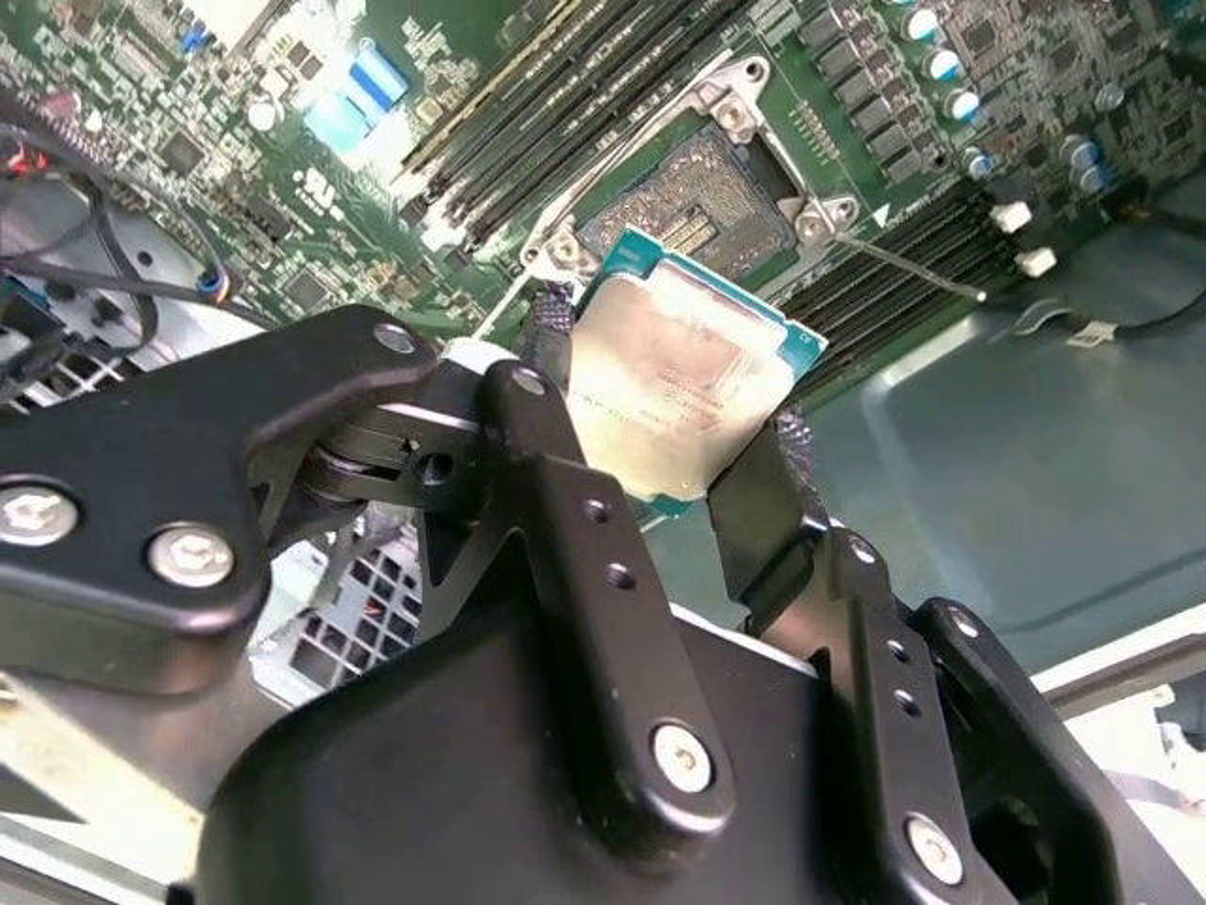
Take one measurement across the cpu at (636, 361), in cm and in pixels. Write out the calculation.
True size ≈ 4.2 cm
Opposite edges: (573, 323), (754, 432)
Apparent size = sqrt((754 - 573)^2 + (432 - 323)^2) = 211 px
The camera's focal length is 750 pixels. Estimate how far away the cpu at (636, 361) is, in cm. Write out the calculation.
Distance from the camera = focal length * true size / apparent size = 750 * 4.2 / 211 = 14.9 cm
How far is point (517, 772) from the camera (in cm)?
6.2
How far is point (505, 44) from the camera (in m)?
0.229
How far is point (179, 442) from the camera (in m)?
0.071
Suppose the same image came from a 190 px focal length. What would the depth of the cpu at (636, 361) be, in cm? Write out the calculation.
Distance from the camera = focal length * true size / apparent size = 190 * 4.2 / 211 = 3.8 cm
